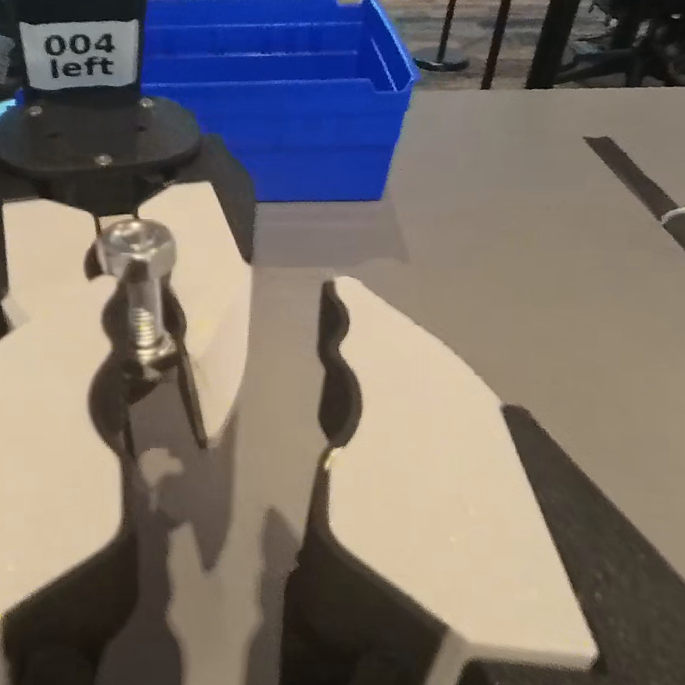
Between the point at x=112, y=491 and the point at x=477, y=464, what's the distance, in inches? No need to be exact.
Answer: 2 inches.
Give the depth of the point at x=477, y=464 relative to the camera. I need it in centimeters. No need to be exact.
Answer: 9 centimeters.
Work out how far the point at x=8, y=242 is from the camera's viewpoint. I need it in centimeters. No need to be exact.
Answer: 17 centimeters.
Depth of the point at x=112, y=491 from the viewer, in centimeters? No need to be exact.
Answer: 7 centimeters.
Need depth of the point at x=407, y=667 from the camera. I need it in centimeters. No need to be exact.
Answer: 6 centimeters.
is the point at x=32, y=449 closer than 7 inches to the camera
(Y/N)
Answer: Y.
